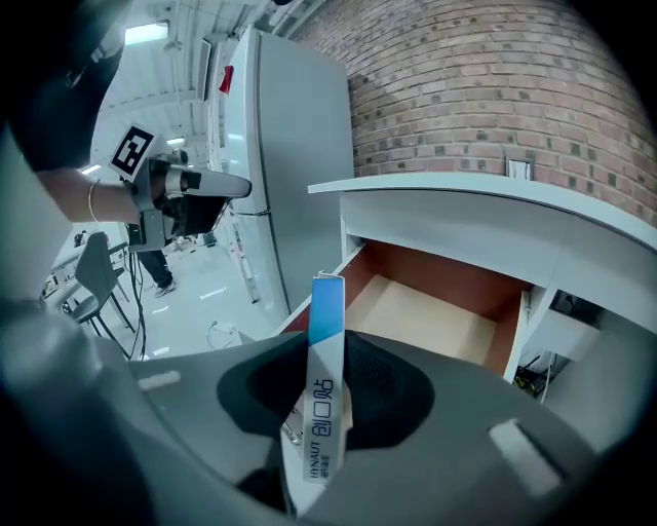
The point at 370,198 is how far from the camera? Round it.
From where the picture was taken, the point at 370,198 is about 9 inches away.
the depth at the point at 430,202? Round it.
The camera depth at the point at 430,202 is 6 inches.
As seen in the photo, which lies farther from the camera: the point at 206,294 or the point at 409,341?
Seen from the camera, of the point at 206,294 and the point at 409,341 the further one is the point at 206,294.
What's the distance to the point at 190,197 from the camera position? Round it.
From the lens, the point at 190,197 is about 6 inches away.
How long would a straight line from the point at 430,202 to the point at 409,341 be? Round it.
In the real scene, the point at 430,202 and the point at 409,341 are separated by 9 inches, point to point.
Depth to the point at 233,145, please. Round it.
From the viewpoint of this photo, the point at 233,145 is 22 inches away.
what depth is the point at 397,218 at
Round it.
Measured from the camera, the point at 397,218 is 8 inches away.
